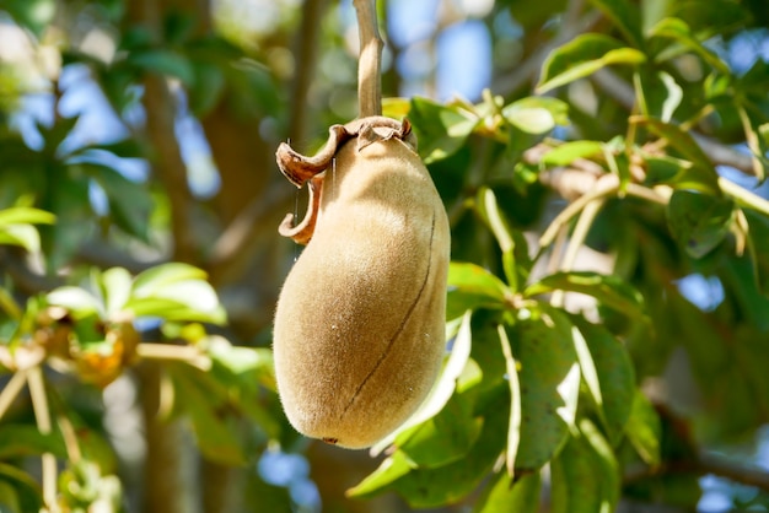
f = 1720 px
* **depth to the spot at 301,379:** 85.7 centimeters
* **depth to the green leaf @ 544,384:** 104.0 centimeters
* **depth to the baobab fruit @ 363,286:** 84.6 centimeters
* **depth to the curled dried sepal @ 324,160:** 90.2 centimeters
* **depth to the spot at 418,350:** 85.4 centimeters
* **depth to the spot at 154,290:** 127.9 centimeters
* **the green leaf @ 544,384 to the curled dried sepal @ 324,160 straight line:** 22.8 centimeters
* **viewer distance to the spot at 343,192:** 88.3 centimeters
